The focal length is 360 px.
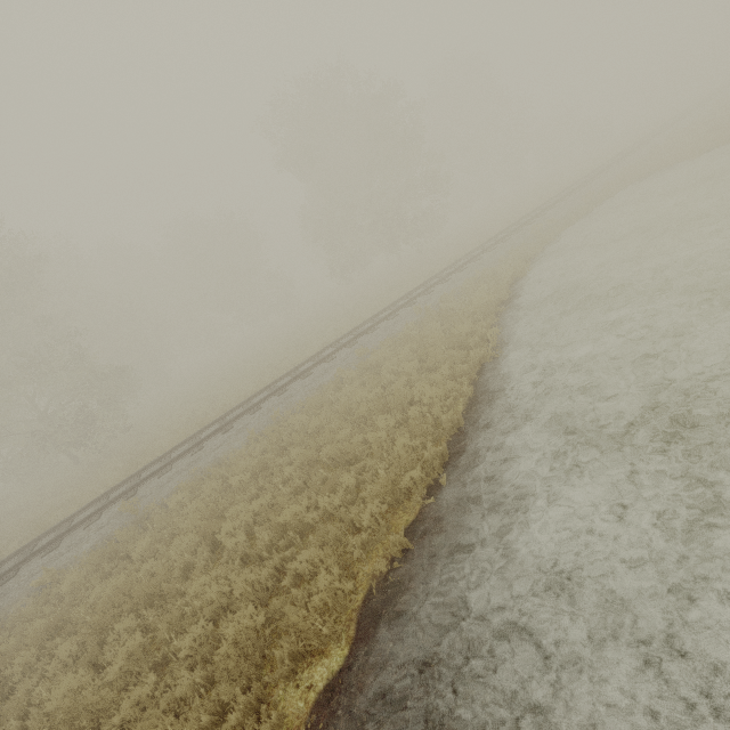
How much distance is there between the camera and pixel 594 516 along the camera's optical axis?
15.9ft

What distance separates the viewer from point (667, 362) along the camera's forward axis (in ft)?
22.6

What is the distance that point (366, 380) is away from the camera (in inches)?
490

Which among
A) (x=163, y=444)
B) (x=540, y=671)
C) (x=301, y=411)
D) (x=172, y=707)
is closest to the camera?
(x=540, y=671)

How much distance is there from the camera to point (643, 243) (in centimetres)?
1269

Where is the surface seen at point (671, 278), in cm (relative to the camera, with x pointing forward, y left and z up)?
(965, -810, 228)

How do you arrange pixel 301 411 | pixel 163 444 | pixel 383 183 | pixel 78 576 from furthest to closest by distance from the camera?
1. pixel 383 183
2. pixel 163 444
3. pixel 301 411
4. pixel 78 576

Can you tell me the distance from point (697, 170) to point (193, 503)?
82.3 ft

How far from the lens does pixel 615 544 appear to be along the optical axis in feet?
14.5

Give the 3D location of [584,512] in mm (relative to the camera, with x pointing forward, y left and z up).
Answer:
(4934, -2968, -1997)

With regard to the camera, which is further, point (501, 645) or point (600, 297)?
point (600, 297)

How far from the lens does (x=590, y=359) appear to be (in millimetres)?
8016

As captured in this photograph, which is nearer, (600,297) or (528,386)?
(528,386)

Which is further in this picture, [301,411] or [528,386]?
[301,411]

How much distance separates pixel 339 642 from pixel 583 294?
11118 mm

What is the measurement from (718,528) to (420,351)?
804 cm

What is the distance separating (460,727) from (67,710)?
557 cm

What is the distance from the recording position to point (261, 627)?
5113 millimetres
